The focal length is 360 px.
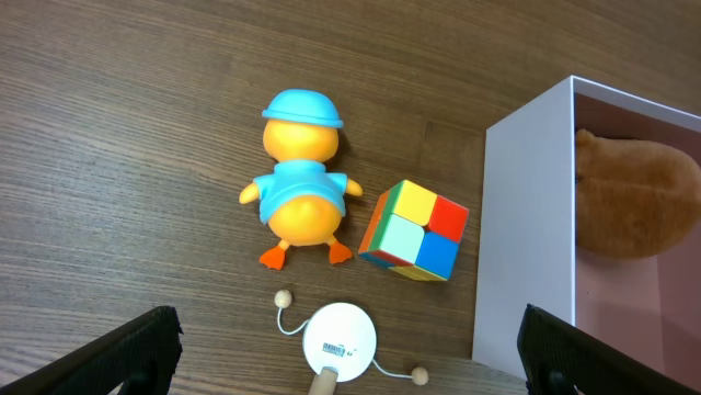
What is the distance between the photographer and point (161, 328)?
0.087 m

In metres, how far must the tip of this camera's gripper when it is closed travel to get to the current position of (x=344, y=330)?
0.153

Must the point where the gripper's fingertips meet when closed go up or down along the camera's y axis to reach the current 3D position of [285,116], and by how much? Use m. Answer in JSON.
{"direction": "up", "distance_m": 0.084}

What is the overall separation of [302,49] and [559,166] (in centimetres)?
20.8

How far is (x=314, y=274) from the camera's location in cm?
25.2

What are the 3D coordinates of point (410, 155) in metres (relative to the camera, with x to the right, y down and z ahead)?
(0.048, -0.035, 0.291)

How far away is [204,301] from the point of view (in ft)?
0.757

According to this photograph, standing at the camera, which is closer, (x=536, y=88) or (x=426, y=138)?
(x=426, y=138)

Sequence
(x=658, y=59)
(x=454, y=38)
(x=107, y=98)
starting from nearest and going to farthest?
(x=107, y=98)
(x=454, y=38)
(x=658, y=59)

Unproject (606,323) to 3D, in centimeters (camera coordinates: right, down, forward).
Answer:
(21.8, 10.6, 30.1)

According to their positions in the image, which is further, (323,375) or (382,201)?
(382,201)

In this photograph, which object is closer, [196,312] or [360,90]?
[196,312]

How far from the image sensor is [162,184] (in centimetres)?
24.0

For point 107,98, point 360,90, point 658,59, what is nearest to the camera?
point 107,98

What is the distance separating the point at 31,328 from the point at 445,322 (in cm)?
26.6

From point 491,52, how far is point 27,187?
1.243 feet

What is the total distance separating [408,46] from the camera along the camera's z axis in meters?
0.314

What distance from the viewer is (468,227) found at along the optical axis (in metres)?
0.290

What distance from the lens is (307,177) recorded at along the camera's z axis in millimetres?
223

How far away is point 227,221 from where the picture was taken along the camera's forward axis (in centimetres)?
24.5

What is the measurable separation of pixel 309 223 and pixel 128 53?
18.4cm

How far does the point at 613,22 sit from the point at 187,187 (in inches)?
18.40

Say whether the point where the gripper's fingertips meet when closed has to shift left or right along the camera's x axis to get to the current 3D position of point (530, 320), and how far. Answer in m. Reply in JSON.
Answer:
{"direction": "right", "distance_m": 0.047}

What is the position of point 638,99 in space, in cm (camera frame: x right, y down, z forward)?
(19.6, -6.7, 23.9)

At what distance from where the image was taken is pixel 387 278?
26.4 cm

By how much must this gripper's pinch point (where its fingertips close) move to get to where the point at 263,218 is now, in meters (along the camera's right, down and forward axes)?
(-0.054, -0.021, 0.128)

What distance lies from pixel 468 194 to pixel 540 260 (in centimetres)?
8.7
